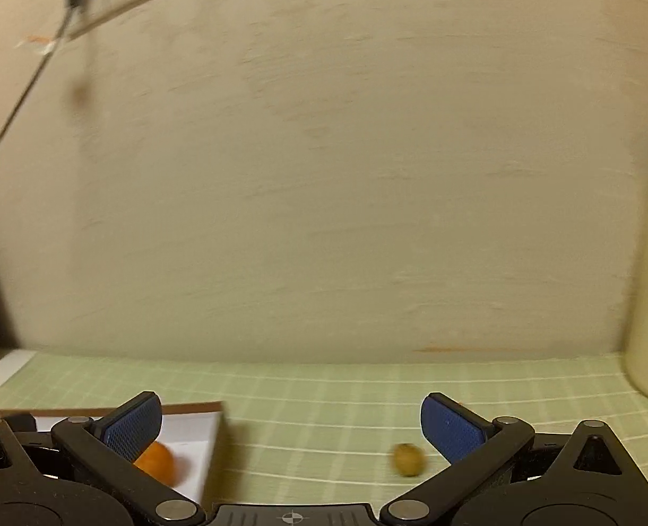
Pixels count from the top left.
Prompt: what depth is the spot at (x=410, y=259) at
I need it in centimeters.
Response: 41.8 centimeters

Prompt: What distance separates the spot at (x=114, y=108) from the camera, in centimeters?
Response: 43.3 centimeters

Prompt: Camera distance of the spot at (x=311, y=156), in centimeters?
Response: 40.8 centimeters

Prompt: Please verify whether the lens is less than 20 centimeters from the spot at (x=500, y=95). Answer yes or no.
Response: no

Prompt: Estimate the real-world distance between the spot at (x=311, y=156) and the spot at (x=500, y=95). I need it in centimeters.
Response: 20.8 centimeters

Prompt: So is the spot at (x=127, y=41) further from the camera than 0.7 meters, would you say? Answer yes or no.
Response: no

